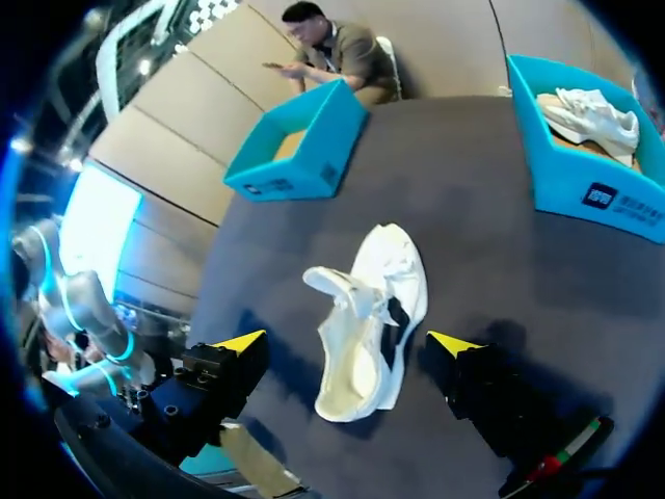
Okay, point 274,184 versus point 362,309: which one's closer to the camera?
It's point 362,309.

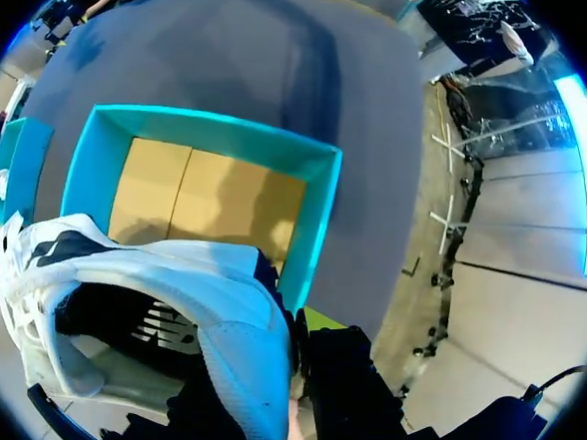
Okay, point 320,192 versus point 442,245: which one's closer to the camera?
It's point 320,192.

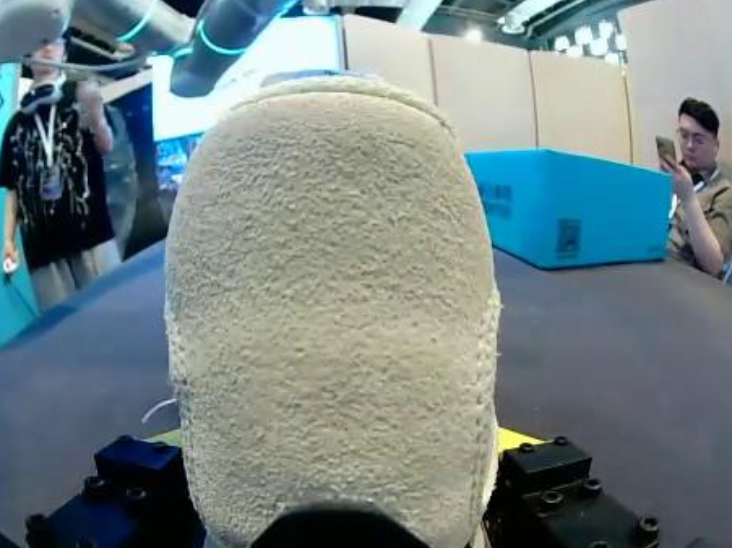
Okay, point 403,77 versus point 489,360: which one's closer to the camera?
It's point 489,360.

